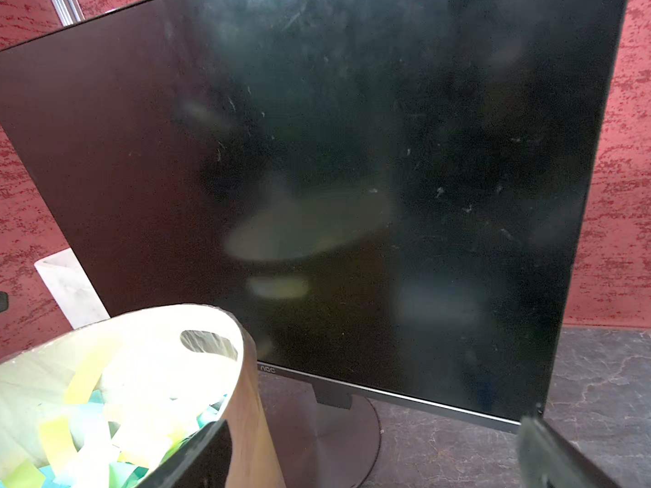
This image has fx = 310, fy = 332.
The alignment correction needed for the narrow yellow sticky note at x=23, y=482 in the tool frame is 12.2 inches left and 7.8 inches down.
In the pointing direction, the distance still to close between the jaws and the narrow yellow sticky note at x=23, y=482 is 3.8 inches.
